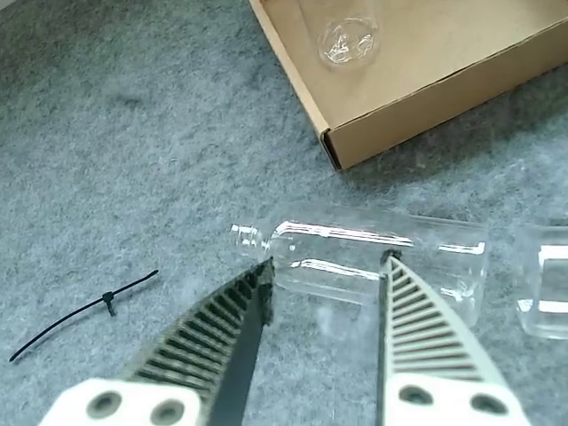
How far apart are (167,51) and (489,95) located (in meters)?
0.212

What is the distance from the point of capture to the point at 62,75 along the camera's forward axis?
0.314 m

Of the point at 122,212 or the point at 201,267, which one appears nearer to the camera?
the point at 201,267

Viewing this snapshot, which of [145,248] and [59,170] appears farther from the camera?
[59,170]

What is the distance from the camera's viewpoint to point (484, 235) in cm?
18.3

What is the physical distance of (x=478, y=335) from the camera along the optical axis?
171 millimetres

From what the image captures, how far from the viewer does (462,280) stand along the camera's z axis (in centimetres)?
17.6

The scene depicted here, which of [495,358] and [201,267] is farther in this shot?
[201,267]

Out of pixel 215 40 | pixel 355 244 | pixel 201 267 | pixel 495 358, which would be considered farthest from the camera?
pixel 215 40

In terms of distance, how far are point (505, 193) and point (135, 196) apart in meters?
0.207

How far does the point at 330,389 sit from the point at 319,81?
0.544 feet

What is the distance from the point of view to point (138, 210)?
0.248m

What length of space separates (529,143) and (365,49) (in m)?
0.102

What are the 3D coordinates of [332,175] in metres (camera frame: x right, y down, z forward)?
(0.026, -0.020, 0.215)

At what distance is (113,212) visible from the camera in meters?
0.254

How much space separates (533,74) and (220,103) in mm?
172

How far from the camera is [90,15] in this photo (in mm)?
328

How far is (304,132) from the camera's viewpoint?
229 mm

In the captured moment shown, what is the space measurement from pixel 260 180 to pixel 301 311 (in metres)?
0.077

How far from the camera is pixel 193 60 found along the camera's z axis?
0.275 m

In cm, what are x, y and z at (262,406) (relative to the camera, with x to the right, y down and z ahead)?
(-1.0, 9.1, 18.9)

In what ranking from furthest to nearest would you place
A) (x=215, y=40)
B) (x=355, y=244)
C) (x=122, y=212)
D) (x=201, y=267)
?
(x=215, y=40), (x=122, y=212), (x=201, y=267), (x=355, y=244)

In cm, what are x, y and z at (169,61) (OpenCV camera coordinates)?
(-8.1, -10.6, 28.2)
